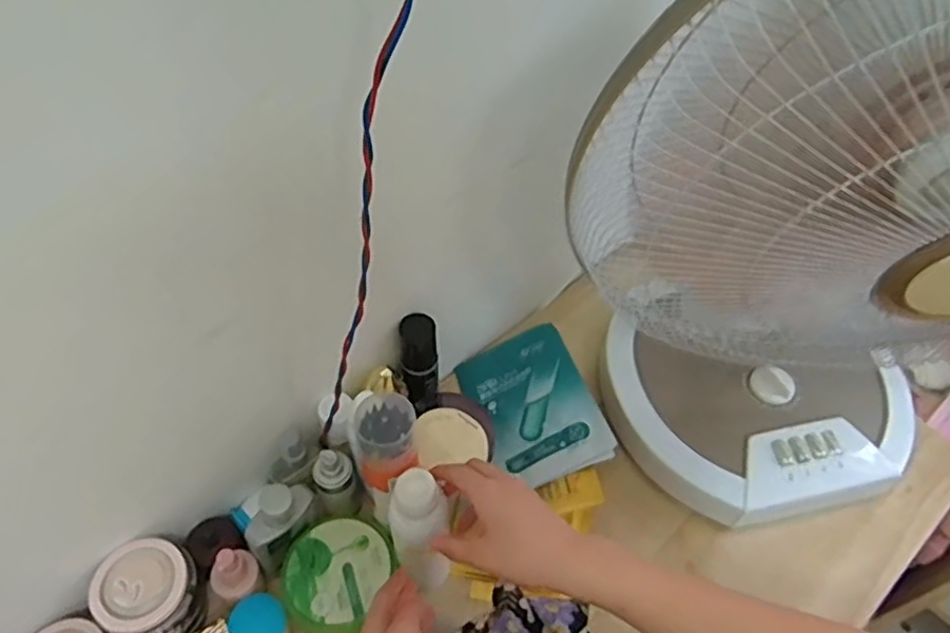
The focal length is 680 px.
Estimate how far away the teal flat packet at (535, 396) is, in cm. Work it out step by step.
Opposite edges: (503, 341), (567, 474)
Actual span ~ 15.9 cm
Apparent span = sqrt((567 - 503)**2 + (474 - 341)**2) = 148 px
Distance = focal length * actual span / apparent span = 680 * 15.9 / 148 = 73.1 cm
